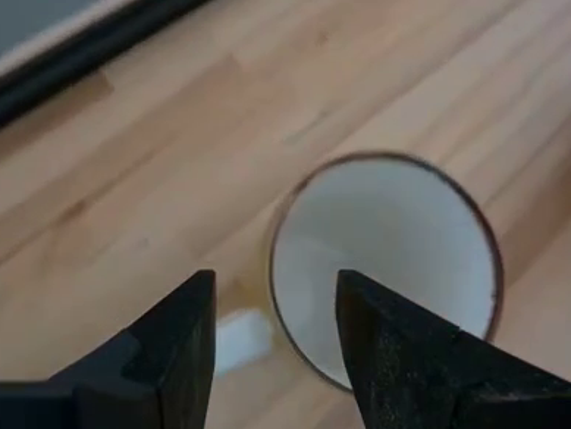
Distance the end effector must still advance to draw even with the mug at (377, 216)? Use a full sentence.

The axial distance from the jaws to the mug at (377, 216) is 3.0 inches.

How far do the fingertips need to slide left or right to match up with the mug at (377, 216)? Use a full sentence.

The horizontal offset in the image from the tool tip to the mug at (377, 216) is 1.7 inches to the right.

